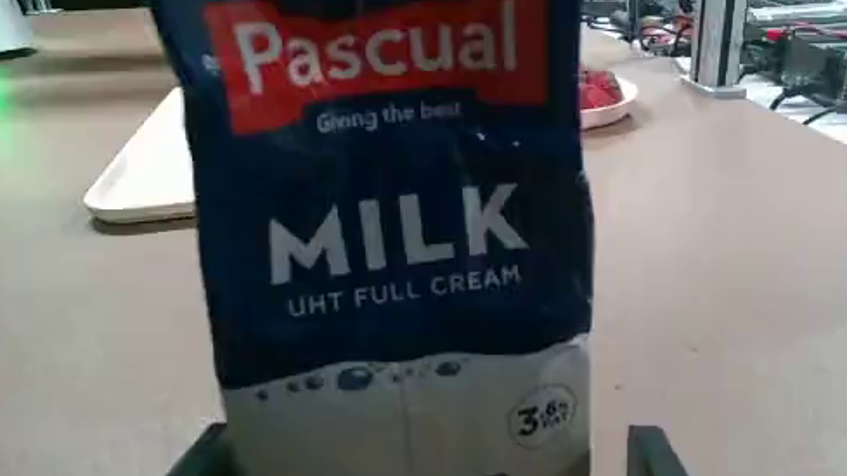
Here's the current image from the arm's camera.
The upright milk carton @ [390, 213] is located 2.7 inches from the end effector's fingertips.
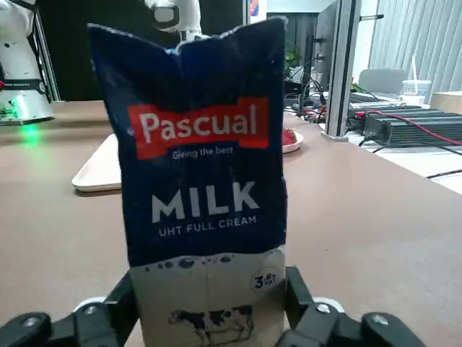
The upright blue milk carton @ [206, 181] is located 2.8 inches from the end effector's fingertips.
